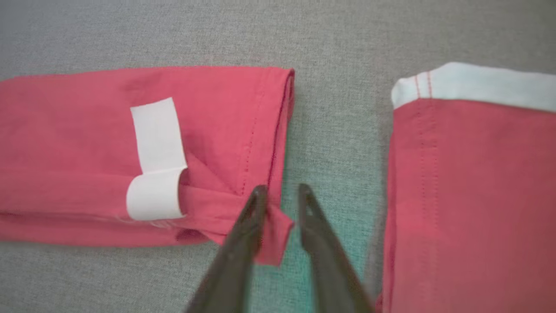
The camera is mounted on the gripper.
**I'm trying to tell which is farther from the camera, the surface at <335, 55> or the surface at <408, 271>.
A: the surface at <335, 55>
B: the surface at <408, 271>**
A: the surface at <335, 55>

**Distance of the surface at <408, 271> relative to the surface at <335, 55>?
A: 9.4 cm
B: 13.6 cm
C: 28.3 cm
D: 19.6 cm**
B: 13.6 cm

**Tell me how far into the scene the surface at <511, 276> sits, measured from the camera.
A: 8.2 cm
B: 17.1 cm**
A: 8.2 cm

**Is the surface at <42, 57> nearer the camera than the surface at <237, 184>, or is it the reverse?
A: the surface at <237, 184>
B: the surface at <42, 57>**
A: the surface at <237, 184>

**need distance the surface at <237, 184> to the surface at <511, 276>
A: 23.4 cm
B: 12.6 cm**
B: 12.6 cm

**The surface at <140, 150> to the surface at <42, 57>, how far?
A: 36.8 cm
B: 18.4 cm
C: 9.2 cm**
B: 18.4 cm

